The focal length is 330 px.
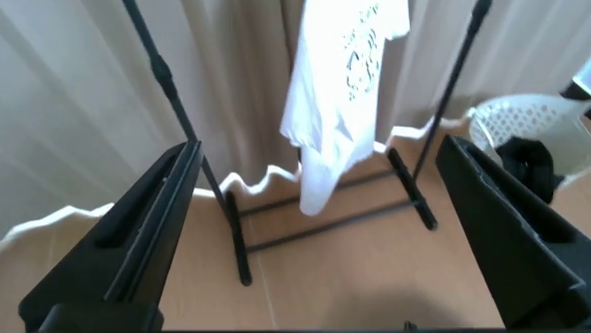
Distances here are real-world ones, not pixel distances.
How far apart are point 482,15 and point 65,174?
138.9 cm

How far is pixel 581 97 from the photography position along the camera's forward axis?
1552 millimetres

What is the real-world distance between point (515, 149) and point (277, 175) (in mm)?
909

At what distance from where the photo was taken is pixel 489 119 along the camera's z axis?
1283 millimetres

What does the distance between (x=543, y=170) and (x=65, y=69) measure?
1.381m

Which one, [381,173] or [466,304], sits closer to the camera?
[466,304]

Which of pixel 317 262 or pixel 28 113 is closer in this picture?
pixel 28 113

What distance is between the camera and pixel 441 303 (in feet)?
3.686

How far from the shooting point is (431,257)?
3.999 feet

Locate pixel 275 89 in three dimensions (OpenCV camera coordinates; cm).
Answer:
(-6.5, -25.4, 107.1)

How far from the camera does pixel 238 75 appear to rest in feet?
3.322

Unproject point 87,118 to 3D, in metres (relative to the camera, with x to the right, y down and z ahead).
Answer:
(-0.632, -0.147, 0.983)

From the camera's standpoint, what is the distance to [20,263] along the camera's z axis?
134.2cm

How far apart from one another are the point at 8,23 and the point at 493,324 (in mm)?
1596

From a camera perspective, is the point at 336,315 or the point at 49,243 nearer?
the point at 336,315

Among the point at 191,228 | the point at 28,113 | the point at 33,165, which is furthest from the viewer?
the point at 191,228

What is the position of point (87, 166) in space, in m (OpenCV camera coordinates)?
(-0.746, 0.002, 1.162)

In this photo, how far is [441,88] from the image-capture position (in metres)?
1.307

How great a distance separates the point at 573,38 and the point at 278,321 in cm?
160.1

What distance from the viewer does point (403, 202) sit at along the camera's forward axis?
1350 mm

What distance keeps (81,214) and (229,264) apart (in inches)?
27.13

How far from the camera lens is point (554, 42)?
1290 mm

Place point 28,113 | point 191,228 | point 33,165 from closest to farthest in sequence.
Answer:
point 28,113 < point 33,165 < point 191,228
